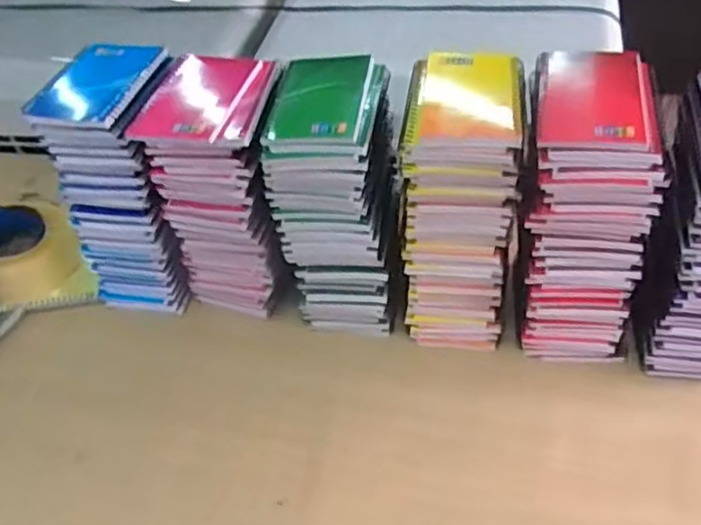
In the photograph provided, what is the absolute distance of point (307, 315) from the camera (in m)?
0.749

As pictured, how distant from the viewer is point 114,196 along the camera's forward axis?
2.276 feet

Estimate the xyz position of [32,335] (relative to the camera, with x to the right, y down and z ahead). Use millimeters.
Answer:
(-359, 83, 789)

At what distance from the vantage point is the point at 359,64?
0.644 metres

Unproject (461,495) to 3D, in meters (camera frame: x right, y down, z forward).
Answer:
(0.097, 0.204, 0.613)

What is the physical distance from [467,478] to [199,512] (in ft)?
0.901

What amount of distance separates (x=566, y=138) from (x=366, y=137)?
16.2 cm

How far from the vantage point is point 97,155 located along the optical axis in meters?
0.667

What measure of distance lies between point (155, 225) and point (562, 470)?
459 millimetres

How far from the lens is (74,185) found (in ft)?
2.276

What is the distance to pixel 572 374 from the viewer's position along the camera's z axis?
0.705m

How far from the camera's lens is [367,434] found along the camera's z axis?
0.650m

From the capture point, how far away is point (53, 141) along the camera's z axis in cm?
66.8

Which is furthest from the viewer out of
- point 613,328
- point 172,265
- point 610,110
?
point 172,265

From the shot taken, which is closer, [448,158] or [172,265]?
[448,158]

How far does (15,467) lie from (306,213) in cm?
37.7

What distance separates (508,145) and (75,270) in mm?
582

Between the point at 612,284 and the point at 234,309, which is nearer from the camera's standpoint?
the point at 612,284

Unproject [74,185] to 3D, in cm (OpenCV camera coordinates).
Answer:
(-27.4, -7.6, 69.4)

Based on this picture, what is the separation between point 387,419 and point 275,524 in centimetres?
14.1

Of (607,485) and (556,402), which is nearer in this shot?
(607,485)

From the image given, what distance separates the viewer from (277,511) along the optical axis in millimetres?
620

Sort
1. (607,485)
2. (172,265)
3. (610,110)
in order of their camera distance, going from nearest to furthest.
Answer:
1. (610,110)
2. (607,485)
3. (172,265)
